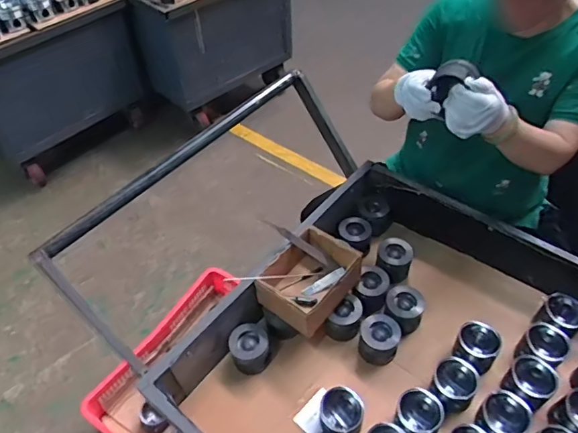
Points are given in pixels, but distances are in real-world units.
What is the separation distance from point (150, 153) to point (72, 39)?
64.7cm

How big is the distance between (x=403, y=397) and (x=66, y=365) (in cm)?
118.0

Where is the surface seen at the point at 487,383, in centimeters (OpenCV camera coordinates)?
(41.4, 34.8, 99.7)

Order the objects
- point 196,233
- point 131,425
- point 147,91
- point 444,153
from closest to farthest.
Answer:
point 444,153
point 131,425
point 196,233
point 147,91

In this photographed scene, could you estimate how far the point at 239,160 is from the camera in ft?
6.95

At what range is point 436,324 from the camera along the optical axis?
3.596 feet

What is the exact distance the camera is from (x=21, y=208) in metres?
2.07

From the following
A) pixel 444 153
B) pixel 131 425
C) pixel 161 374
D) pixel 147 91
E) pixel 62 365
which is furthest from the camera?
pixel 147 91

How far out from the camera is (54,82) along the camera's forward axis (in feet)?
6.72

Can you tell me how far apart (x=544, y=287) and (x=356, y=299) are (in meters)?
0.42

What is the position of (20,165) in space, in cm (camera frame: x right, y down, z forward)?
(-120.3, -23.0, 214.6)

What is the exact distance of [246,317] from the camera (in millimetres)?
1045

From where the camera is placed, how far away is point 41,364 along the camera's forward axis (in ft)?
5.35

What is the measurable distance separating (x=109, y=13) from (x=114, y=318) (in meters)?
1.25

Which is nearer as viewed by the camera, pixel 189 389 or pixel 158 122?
pixel 189 389

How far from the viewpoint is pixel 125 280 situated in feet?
6.03

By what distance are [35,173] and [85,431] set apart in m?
1.23

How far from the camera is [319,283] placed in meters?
1.06

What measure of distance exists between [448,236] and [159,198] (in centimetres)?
127.9

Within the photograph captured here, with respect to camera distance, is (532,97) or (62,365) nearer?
(532,97)

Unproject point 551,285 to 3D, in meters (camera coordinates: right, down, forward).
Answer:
(0.570, 0.151, 1.040)

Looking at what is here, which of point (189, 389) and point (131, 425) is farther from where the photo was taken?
point (131, 425)

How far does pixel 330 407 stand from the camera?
924 mm
